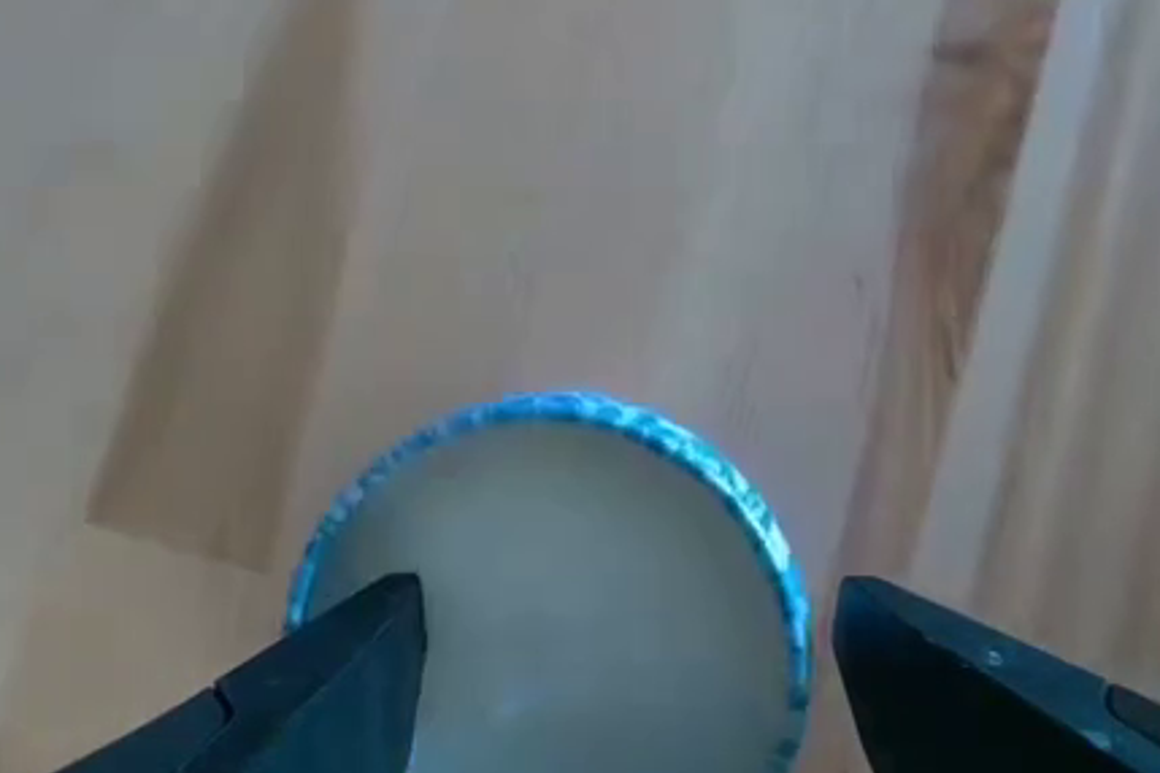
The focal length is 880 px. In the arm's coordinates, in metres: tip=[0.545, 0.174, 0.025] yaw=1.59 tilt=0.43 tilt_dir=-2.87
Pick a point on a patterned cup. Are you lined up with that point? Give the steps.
Patterned cup: at (552, 658)
Spot straight below the gripper: (650, 607)
Offset right in the picture ≈ -0.011 m
Offset up in the picture ≈ -0.006 m
Picture right, in the arm's axes = (cos(yaw), sin(yaw)) = (cos(1.59), sin(1.59)) = (-0.019, 1.000)
Picture up, in the arm's axes = (-sin(yaw), cos(yaw)) = (-1.000, -0.019)
Move = offset right × picture right + offset up × picture up = -0.011 × (-0.019, 1.000) + (-0.006) × (-1.000, -0.019) = (0.006, -0.011) m
Goal = tip + move = (0.545, 0.174) + (0.006, -0.011) = (0.551, 0.163) m
Distance to move = √(0.006² + (-0.011)²) = 0.013 m
Lined up (within 0.02 m)? 0.013 < 0.02, so yes
